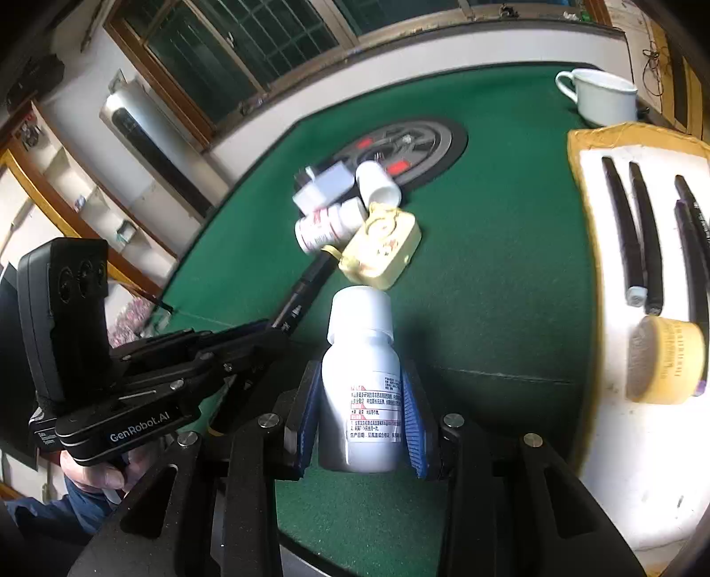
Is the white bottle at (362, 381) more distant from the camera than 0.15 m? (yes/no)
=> no
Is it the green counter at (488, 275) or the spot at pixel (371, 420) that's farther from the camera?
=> the green counter at (488, 275)
